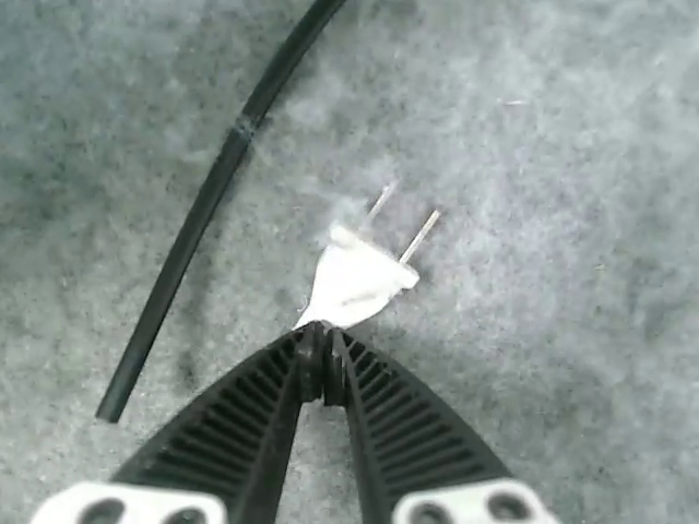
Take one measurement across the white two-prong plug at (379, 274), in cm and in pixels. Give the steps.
Real span ≈ 2.5 cm
Edges: (321, 254), (413, 286)
Span in the image = √((413 - 321)² + (286 - 254)²) = 97 px
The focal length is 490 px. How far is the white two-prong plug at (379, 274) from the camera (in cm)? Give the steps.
Distance from the camera = focal length · real span / span in the image = 490 · 2.5 / 97 = 12.6 cm
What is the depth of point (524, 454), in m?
0.130
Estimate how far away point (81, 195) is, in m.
0.123
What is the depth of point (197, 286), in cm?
12.6
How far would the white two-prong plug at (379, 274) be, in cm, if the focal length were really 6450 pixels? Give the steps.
Distance from the camera = focal length · real span / span in the image = 6450 · 2.5 / 97 = 166.2 cm
